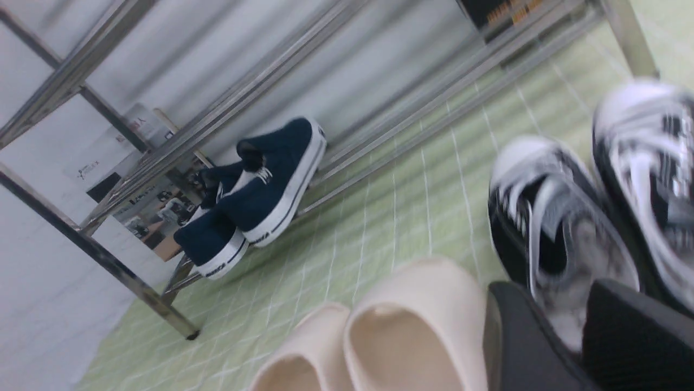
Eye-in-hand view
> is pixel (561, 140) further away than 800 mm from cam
No.
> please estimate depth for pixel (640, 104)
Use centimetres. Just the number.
32.9
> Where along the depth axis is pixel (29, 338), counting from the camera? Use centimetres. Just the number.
99.1
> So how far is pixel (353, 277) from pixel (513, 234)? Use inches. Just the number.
10.7
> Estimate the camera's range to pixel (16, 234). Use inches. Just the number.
38.8
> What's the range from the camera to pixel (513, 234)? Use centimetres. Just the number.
32.8
